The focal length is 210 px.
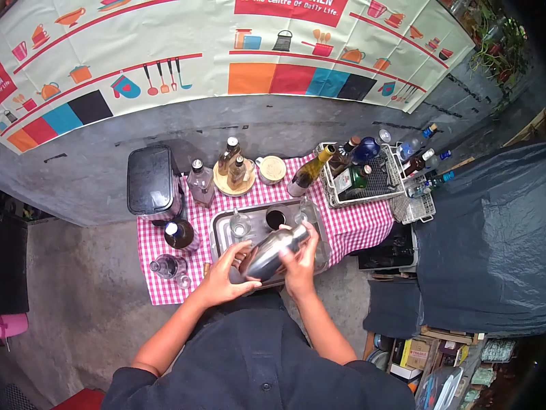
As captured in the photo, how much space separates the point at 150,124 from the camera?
0.49 m

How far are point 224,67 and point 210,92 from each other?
0.284 feet

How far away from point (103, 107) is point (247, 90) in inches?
14.82

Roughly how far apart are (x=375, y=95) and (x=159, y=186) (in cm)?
71.1

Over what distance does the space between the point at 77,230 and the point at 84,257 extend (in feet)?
0.78

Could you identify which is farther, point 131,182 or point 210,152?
point 210,152

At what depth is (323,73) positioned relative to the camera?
0.45 m

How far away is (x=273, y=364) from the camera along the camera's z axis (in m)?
0.21

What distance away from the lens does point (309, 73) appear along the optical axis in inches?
17.78

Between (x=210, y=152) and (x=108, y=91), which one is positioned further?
(x=210, y=152)

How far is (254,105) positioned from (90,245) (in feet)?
5.28

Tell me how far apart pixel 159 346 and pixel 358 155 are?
882 millimetres

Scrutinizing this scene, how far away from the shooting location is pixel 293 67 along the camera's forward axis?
430 millimetres

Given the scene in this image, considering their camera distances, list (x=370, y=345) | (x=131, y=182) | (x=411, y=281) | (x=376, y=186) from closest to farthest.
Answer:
(x=131, y=182) → (x=376, y=186) → (x=411, y=281) → (x=370, y=345)

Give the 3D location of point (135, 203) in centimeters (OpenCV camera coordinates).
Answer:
(-35.8, -0.5, 46.5)

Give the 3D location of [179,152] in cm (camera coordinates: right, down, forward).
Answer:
(-31.8, -18.0, 65.3)

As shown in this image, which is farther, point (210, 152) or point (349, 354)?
point (210, 152)

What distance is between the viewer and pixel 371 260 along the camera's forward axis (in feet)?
4.25

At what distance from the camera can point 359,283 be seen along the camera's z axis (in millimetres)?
1544

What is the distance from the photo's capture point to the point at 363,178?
2.168ft

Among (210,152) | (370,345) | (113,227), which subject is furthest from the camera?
(370,345)

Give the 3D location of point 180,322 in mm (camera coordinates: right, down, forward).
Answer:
(-174, 230, 333)

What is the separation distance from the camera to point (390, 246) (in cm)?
112.1
